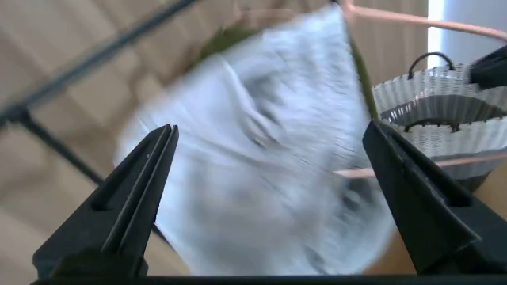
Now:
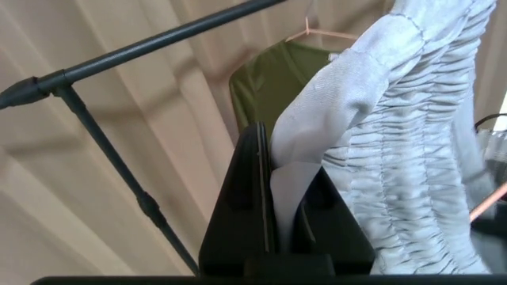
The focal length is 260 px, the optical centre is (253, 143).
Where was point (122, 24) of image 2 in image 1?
[62, 47]
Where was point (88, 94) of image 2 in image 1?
[46, 123]
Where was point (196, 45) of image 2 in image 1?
[141, 53]
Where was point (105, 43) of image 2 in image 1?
[50, 69]
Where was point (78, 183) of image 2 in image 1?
[60, 213]
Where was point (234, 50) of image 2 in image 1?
[179, 49]
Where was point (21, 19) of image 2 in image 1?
out of view
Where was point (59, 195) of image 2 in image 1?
[43, 230]
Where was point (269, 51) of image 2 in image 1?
[211, 42]
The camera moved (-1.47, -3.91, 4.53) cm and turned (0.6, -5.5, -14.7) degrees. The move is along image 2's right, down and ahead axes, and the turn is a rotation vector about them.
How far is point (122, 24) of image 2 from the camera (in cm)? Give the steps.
Same point in image 1: (62, 47)
Lens distortion: small
Corrected for the turn = (62, 47) rotated by (-0.6, 5.5, 14.7) degrees = (126, 16)
Parallax in y = 16 − 24 = -8 px, too small to triangulate
Depth ≈ 53.7 cm
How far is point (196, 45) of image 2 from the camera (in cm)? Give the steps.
Same point in image 1: (141, 53)
Lens distortion: small
Corrected for the turn = (141, 53) rotated by (-0.6, 5.5, 14.7) degrees = (194, 37)
Parallax in y = 37 − 45 = -8 px, too small to triangulate
Depth ≈ 59.5 cm
